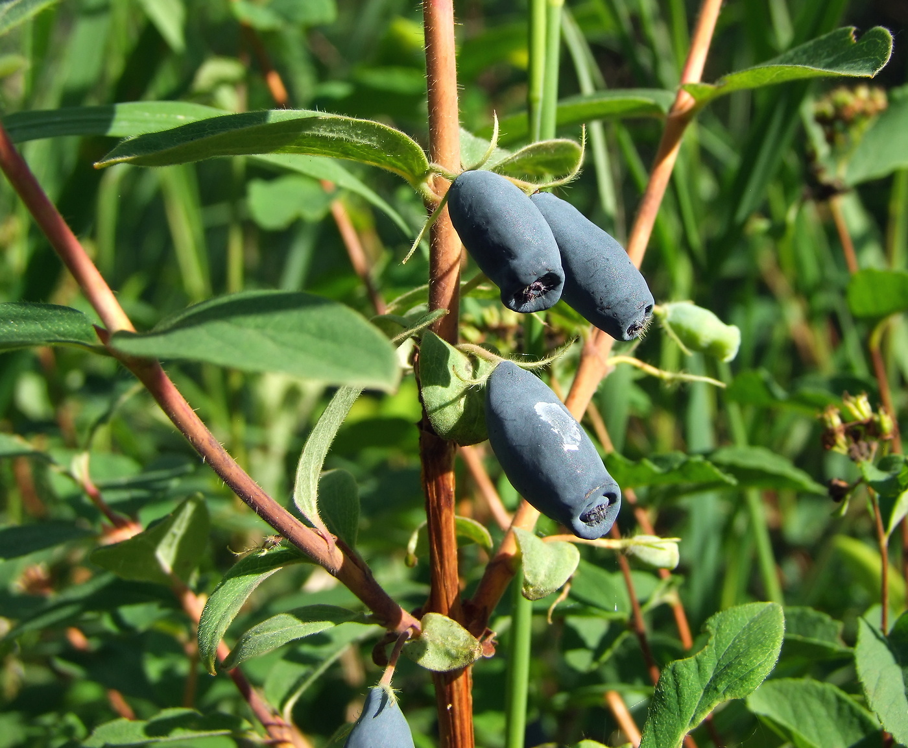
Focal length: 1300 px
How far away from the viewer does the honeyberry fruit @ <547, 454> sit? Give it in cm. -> Approx. 13 centimetres.
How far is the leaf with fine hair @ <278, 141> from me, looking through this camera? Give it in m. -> Approx. 0.13 metres.
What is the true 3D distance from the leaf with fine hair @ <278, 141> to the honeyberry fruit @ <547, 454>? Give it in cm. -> Approx. 4 centimetres.
